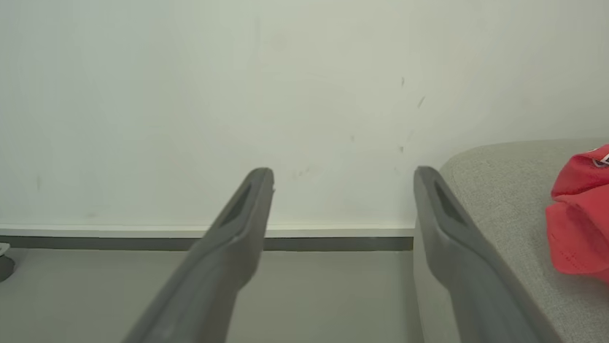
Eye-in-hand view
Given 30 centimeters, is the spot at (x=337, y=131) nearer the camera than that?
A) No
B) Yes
A)

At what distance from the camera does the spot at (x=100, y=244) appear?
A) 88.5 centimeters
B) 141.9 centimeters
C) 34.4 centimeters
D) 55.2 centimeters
A)

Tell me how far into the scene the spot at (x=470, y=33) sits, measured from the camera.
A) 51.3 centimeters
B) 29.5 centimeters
A)

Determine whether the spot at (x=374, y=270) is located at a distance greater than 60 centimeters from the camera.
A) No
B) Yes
B)

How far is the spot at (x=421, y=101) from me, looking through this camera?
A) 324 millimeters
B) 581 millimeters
B)

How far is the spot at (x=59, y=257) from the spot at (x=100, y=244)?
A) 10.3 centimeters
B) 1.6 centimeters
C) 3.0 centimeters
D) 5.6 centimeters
A)

